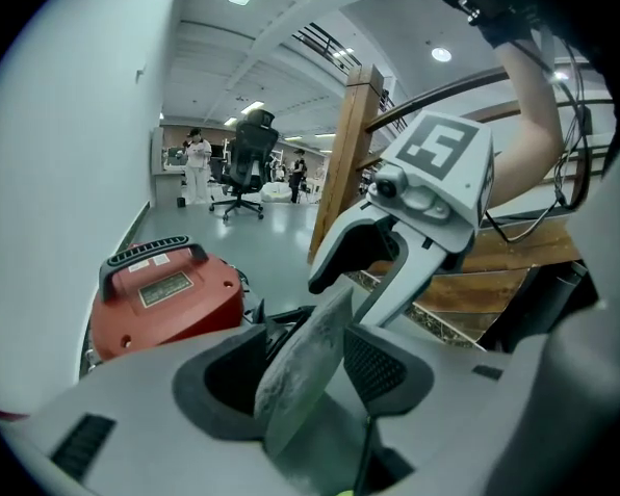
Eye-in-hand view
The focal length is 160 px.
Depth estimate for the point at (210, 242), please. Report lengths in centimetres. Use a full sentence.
In this image, the depth of the point at (210, 242) is roughly 109.1 cm.
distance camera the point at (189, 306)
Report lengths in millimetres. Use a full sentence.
In this image, the depth of the point at (189, 306) is roughly 128 mm.
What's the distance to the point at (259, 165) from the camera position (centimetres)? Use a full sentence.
The camera is separated from the point at (259, 165) by 155.6 cm.
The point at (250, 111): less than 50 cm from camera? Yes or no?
No.
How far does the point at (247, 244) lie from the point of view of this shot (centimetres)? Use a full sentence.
The point at (247, 244) lies at roughly 118.5 cm from the camera.
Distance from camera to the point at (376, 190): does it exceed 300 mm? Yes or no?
No.
